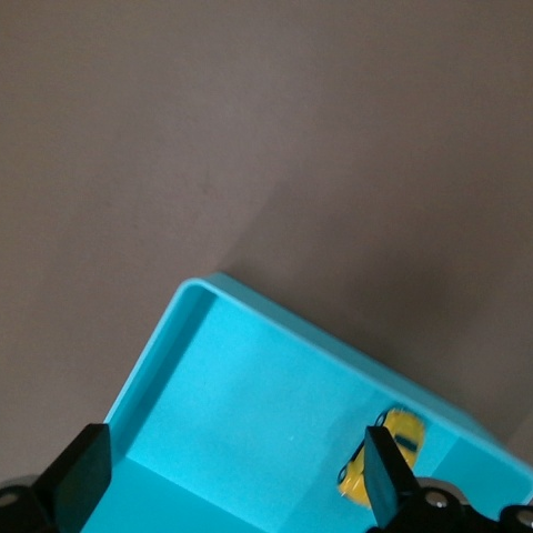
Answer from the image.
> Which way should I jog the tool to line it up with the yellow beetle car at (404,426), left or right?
right
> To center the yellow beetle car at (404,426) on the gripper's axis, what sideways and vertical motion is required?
13.8 centimetres right; 10.2 centimetres down
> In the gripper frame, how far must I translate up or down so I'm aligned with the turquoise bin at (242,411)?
10.2 centimetres down
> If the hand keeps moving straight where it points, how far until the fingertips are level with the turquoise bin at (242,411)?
about 26.1 centimetres
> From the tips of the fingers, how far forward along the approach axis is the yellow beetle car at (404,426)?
about 22.6 centimetres
